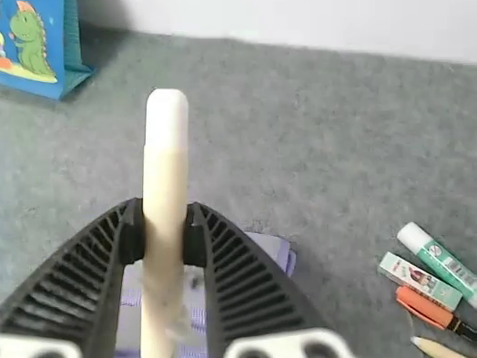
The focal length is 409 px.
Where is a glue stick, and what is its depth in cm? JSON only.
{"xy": [437, 261], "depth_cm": 33.1}
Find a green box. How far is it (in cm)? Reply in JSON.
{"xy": [415, 279], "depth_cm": 32.9}
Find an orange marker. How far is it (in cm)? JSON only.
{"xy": [432, 311], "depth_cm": 31.7}
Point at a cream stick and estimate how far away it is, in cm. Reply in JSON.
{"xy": [165, 156], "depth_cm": 12.2}
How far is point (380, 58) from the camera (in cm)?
49.3
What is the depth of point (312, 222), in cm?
39.8
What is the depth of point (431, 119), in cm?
42.8
